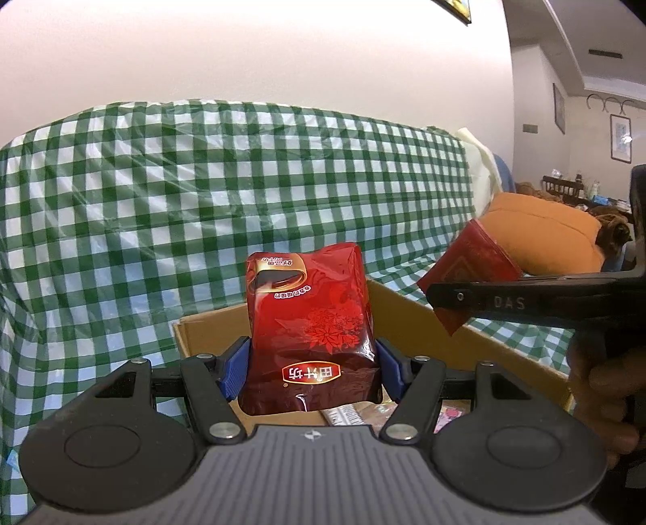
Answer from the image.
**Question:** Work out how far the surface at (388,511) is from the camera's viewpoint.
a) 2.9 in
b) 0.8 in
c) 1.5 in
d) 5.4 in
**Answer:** c

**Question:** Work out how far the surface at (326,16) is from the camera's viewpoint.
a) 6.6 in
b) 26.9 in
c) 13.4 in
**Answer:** b

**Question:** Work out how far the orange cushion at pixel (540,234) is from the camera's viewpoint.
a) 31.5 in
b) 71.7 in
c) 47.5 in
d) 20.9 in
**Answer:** a

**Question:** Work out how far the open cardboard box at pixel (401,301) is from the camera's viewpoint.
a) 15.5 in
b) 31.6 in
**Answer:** a

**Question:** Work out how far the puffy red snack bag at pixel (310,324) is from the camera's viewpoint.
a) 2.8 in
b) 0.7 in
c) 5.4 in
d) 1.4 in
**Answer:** c

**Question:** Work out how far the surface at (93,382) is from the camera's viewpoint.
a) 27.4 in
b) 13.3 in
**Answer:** b

